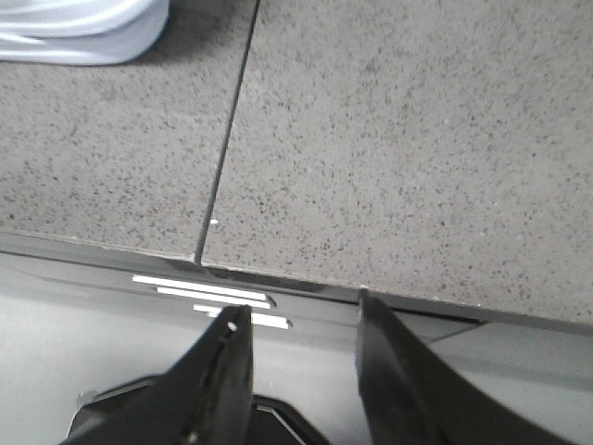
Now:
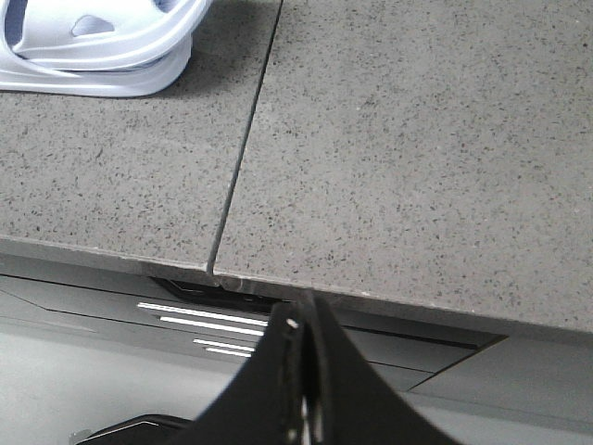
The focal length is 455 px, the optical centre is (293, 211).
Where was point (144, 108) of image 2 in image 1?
[119, 77]
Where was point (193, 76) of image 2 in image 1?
[172, 39]
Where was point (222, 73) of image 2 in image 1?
[206, 37]
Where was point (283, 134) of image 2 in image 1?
[274, 107]
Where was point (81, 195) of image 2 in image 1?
[55, 178]
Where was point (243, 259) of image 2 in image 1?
[233, 249]
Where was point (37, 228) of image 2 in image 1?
[11, 216]
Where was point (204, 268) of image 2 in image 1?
[191, 259]
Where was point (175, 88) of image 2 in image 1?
[153, 53]
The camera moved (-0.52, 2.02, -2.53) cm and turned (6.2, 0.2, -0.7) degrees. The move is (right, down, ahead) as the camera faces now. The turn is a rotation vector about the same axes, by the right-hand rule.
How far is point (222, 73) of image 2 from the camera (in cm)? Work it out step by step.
Same point in image 1: (206, 37)
Lens distortion: small
With the camera's turn undone = (206, 37) rotated by (-6.2, -0.2, 0.7) degrees = (209, 90)
Disparity in y = 90 − 73 = 17 px
Pixels from centre = 90 − 211 = -121 px
Depth = (focal length × move down − pixels from centre × move ahead) ÷ disparity = (455 × 2.02 − (-121) × (-2.53)) ÷ 17 = (919.1 − 306.13) ÷ 17 = 612.97 ÷ 17 = 36.1 cm
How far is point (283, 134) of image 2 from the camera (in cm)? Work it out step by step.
Same point in image 1: (274, 107)
Lens distortion: small
With the camera's turn undone = (274, 107) rotated by (-6.2, -0.2, 0.7) degrees = (274, 158)
Disparity in y = 158 − 134 = 24 px
Pixels from centre = 158 − 211 = -53 px
Depth = (focal length × move down − pixels from centre × move ahead) ÷ disparity = (455 × 2.02 − (-53) × (-2.53)) ÷ 24 = (919.1 − 134.09) ÷ 24 = 785.01 ÷ 24 = 32.7 cm
